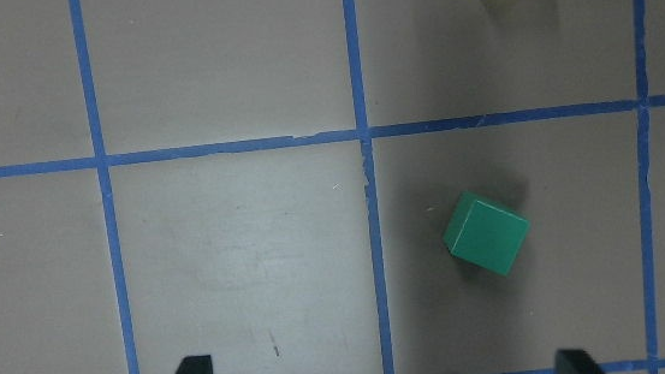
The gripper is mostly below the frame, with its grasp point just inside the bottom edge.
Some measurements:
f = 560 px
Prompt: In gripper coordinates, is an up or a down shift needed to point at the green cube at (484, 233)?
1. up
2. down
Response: 2

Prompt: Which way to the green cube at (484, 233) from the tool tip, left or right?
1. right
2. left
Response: 1

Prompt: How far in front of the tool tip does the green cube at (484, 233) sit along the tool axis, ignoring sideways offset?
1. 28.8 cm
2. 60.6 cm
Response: 1

